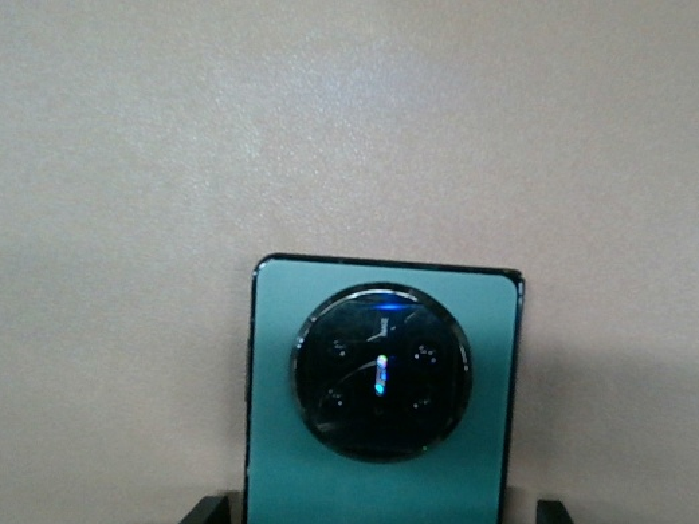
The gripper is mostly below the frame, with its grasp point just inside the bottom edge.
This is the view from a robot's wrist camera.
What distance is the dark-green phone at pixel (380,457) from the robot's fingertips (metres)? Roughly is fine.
0.04 m
